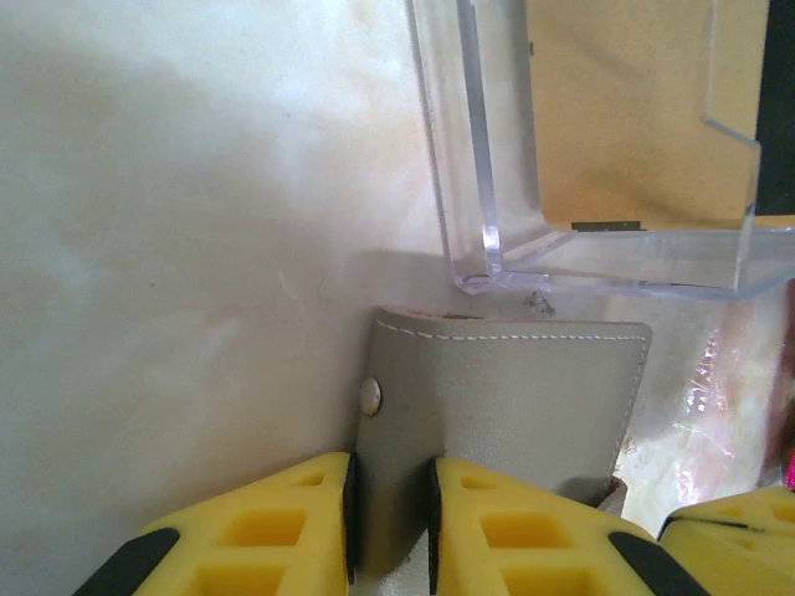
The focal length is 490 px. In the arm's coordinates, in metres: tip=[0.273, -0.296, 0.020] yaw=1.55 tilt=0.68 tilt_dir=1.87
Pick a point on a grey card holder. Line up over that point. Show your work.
Grey card holder: at (522, 404)
Going straight down, the gripper lands at: (393, 480)
Offset right in the image ≈ 0.023 m
Offset up in the image ≈ 0.013 m
Image right, in the arm's axes = (cos(yaw), sin(yaw)) = (cos(1.55), sin(1.55)) = (0.021, 1.000)
Image up, in the arm's axes = (-sin(yaw), cos(yaw)) = (-1.000, 0.021)
Move = offset right × image right + offset up × image up = 0.023 × (0.021, 1.000) + 0.013 × (-1.000, 0.021) = (-0.013, 0.023) m
Target = tip + move = (0.273, -0.296) + (-0.013, 0.023) = (0.260, -0.273) m
Length of the move = √((-0.013)² + 0.023²) = 0.026 m
Lined up before moving (within 0.02 m)? 0.026 ≥ 0.02, so no
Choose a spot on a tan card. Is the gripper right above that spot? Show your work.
Tan card: at (621, 112)
Going straight down, the gripper lands at: (393, 480)
Offset right in the image ≈ 0.040 m
Offset up in the image ≈ 0.068 m
Image right, in the arm's axes = (cos(yaw), sin(yaw)) = (cos(1.55), sin(1.55)) = (0.021, 1.000)
Image up, in the arm's axes = (-sin(yaw), cos(yaw)) = (-1.000, 0.021)
Move = offset right × image right + offset up × image up = 0.040 × (0.021, 1.000) + 0.068 × (-1.000, 0.021) = (-0.067, 0.041) m
Target = tip + move = (0.273, -0.296) + (-0.067, 0.041) = (0.206, -0.255) m
Length of the move = √((-0.067)² + 0.041²) = 0.079 m
Lined up (within 0.02 m)? 0.079 ≥ 0.02, so no
